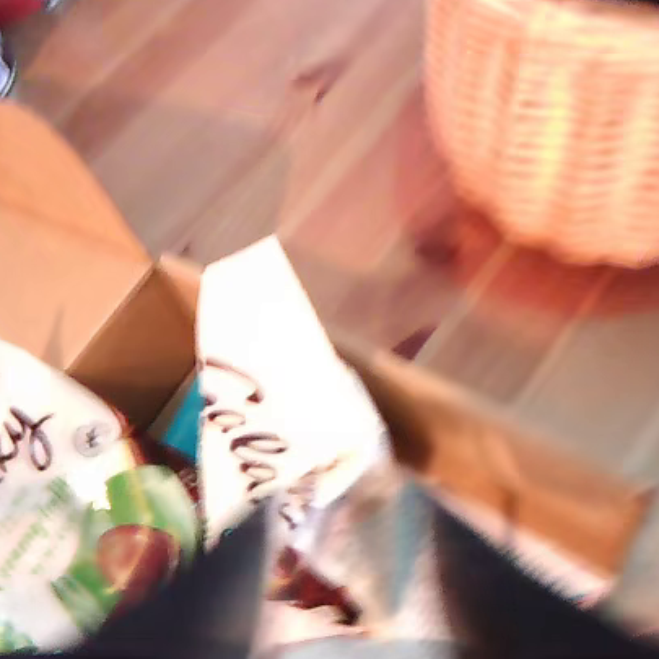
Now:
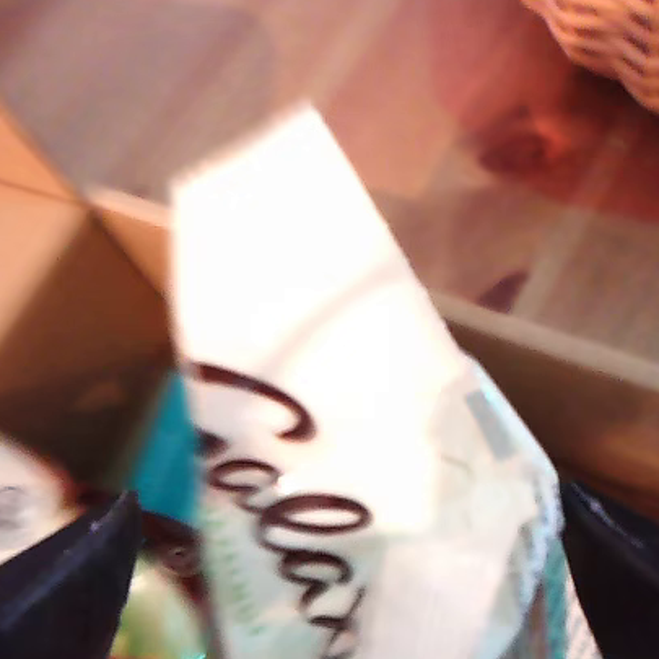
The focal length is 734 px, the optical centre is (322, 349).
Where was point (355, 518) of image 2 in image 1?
[282, 447]
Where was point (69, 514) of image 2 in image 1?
[122, 442]
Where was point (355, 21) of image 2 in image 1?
[347, 147]
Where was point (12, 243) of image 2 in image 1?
[109, 281]
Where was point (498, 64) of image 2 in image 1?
[437, 188]
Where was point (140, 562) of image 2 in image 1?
[164, 475]
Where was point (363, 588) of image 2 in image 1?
[281, 485]
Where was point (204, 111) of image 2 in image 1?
[236, 199]
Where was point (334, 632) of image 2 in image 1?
[263, 502]
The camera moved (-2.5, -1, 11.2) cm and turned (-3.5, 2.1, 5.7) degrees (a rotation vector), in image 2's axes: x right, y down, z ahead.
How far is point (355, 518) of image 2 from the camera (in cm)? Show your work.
Same point in image 1: (282, 447)
Lens distortion: small
Corrected for the turn = (282, 447) rotated by (3.5, -2.1, -5.7) degrees = (263, 407)
Shift in y = 407 − 518 = -111 px
Pixels from centre = 407 − 349 = 58 px
Depth = (focal length × move down − pixels from centre × move ahead) ÷ shift = (734 × (-1) − 58 × 11.2) ÷ (-111) = (-734 − 649.6) ÷ (-111) = -1383.6 ÷ (-111) = 12.5 cm
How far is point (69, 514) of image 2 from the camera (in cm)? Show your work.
Same point in image 1: (122, 442)
Lens distortion: small
Corrected for the turn = (122, 442) rotated by (3.5, -2.1, -5.7) degrees = (102, 418)
Shift in y = 418 − 514 = -96 px
Pixels from centre = 418 − 349 = 69 px
Depth = (focal length × move down − pixels from centre × move ahead) ÷ shift = (734 × (-1) − 69 × 11.2) ÷ (-96) = (-734 − 772.8) ÷ (-96) = -1506.8 ÷ (-96) = 15.7 cm
